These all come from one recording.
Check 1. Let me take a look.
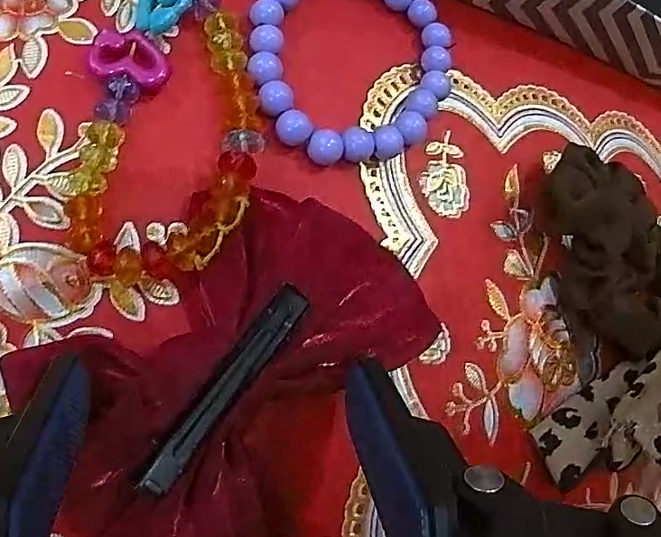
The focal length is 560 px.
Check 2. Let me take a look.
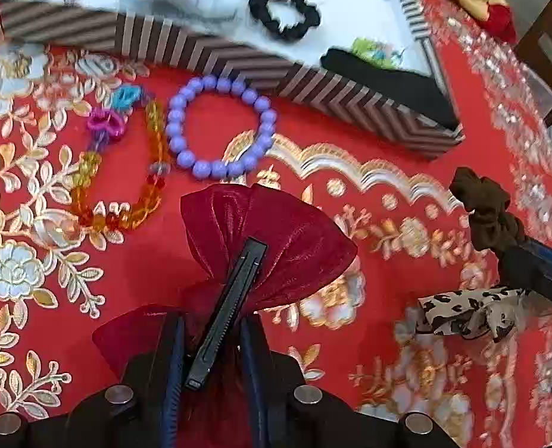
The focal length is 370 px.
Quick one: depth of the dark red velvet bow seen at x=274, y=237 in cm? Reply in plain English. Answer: 13.1 centimetres or so.
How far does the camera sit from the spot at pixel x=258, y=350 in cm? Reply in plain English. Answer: Estimated at 9.5 centimetres.
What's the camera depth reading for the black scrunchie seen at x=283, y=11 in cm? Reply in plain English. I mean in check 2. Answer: I'd estimate 26.7 centimetres.
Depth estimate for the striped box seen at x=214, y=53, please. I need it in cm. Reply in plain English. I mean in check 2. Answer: Somewhere near 19.1 centimetres.
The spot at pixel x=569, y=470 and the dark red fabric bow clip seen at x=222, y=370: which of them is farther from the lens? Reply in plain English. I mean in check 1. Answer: The spot at pixel x=569, y=470 is further away.
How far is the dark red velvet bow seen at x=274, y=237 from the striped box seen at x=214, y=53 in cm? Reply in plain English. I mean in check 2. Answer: Just about 12.3 centimetres.
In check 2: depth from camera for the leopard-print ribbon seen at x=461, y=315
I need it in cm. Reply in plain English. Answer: 16.9 centimetres.
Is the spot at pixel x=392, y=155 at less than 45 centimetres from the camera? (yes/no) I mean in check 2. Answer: Yes
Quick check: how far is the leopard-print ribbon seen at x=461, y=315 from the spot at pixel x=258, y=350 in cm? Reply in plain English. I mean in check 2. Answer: Best guess: 12.6 centimetres.
